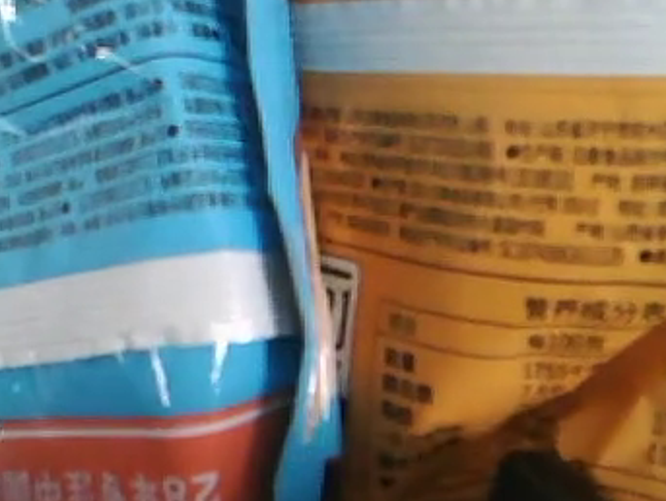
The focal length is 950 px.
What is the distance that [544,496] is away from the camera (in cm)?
10.6

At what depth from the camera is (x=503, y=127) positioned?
11.0cm

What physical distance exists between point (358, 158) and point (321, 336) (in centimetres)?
2.4

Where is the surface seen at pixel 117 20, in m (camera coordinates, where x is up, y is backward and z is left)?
(0.028, -0.114, 0.026)

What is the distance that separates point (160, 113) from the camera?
112mm

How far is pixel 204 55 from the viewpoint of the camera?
0.376 ft

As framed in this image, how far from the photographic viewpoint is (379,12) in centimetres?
11.9

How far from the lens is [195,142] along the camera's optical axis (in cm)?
11.2

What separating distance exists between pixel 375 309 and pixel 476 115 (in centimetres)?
2.7

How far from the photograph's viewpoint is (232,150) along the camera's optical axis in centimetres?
11.4

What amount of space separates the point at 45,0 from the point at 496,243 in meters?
0.062

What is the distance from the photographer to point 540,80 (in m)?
0.108

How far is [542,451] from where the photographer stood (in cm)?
11.9

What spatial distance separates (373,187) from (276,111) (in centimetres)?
1.5

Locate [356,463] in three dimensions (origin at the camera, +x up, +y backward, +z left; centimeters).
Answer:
(-2.7, -12.3, -0.3)

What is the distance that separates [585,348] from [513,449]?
1.6 cm

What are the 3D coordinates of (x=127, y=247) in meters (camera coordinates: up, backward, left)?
(0.000, -0.113, 0.025)
